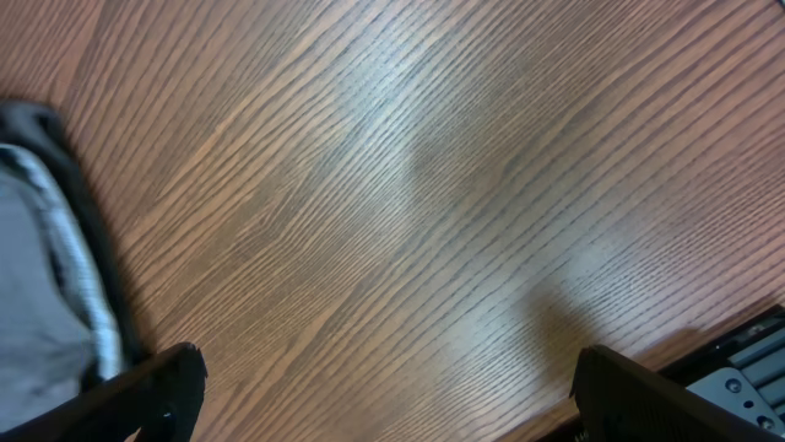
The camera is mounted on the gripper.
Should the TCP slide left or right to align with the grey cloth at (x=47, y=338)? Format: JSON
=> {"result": "left"}
